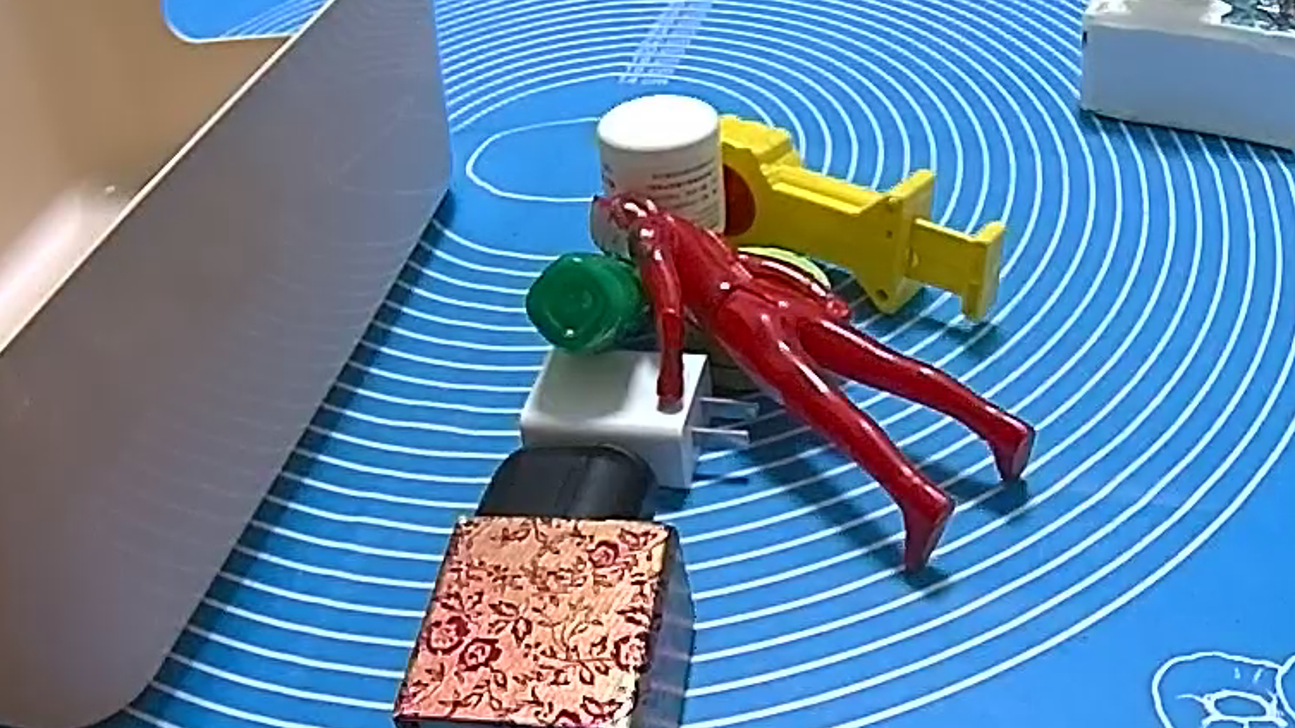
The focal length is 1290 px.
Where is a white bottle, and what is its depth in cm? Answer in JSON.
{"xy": [664, 152], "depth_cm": 36.4}
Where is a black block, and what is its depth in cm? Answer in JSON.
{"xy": [575, 484], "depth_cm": 32.1}
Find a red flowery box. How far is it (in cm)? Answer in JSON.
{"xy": [549, 690], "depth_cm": 26.1}
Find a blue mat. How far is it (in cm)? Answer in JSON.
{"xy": [1211, 716], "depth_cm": 29.4}
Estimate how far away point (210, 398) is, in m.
0.31
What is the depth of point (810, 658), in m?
0.31
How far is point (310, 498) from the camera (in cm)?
35.6
